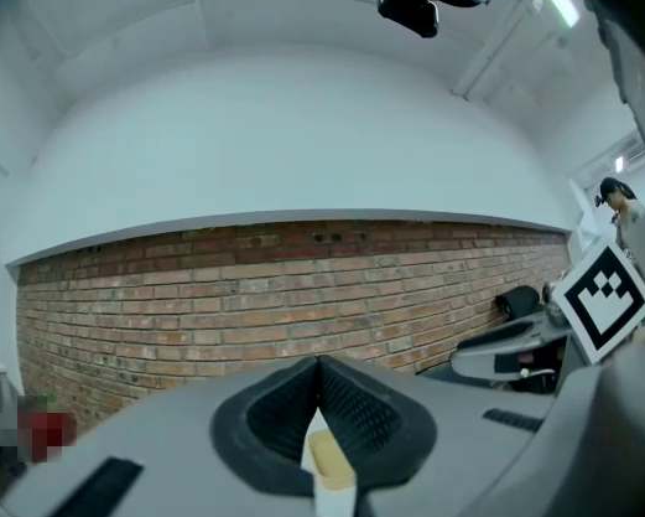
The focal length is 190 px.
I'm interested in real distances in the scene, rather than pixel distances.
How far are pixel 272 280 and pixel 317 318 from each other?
20.9 centimetres

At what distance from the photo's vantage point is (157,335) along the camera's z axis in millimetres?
523

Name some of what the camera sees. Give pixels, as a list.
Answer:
- container (329, 460)

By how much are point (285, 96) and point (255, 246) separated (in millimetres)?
738

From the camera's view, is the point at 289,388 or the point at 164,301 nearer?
the point at 289,388

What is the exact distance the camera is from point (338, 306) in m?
0.667

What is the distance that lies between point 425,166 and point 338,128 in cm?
42.0

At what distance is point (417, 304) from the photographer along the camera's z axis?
2.370 ft

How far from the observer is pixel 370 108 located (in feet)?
2.611

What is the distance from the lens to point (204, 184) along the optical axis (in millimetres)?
557

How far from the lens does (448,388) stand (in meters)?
0.061

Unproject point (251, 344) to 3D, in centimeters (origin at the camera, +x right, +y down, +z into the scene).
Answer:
(-24.3, 29.4, 58.2)

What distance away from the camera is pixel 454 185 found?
76.2cm

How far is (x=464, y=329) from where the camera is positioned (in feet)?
2.398

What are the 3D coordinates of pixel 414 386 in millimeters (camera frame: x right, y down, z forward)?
(40, 55, 67)

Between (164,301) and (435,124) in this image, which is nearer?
(164,301)

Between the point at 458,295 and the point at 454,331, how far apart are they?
17.0 cm

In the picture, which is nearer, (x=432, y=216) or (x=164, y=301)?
(x=164, y=301)
